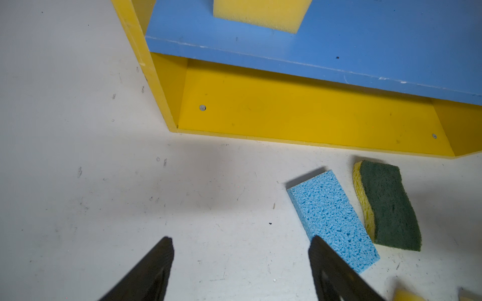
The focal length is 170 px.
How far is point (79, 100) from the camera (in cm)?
23.9
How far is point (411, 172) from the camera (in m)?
0.294
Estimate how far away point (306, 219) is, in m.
0.221
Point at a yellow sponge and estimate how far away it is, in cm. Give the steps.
Location: (280, 15)
Edges: (214, 16), (303, 16)
Size in the image = 303 - 214 = 89 px
Physical size ≈ 7.0 cm
Depth = focal length · physical size / size in the image = 170 · 7.0 / 89 = 13.4 cm
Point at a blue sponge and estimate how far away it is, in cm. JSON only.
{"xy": [327, 214], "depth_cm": 22.8}
